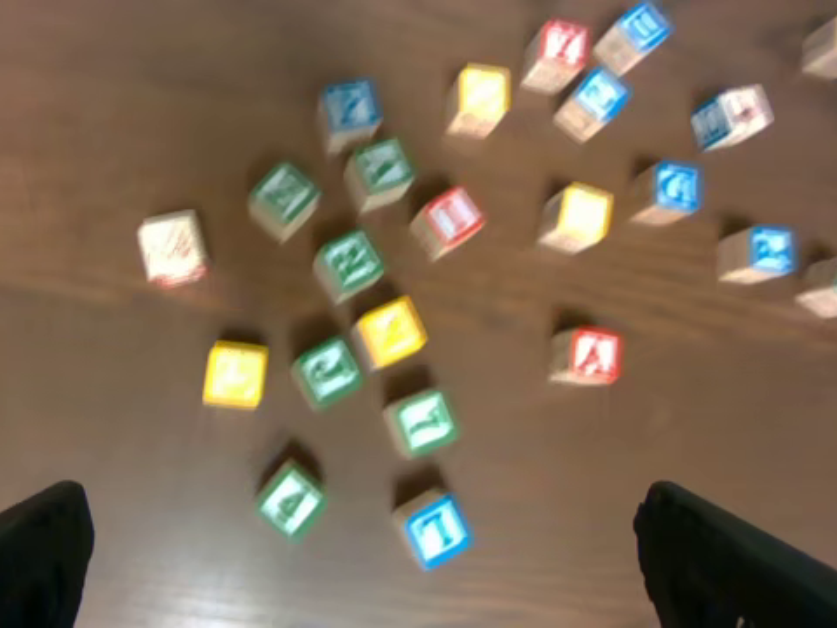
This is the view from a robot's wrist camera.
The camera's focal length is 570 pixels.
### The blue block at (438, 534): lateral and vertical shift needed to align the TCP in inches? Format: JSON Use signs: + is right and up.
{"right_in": 1.7, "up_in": -6.9}

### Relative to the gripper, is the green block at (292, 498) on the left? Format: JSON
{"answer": true}

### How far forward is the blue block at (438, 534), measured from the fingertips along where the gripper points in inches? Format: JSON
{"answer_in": 6.2}

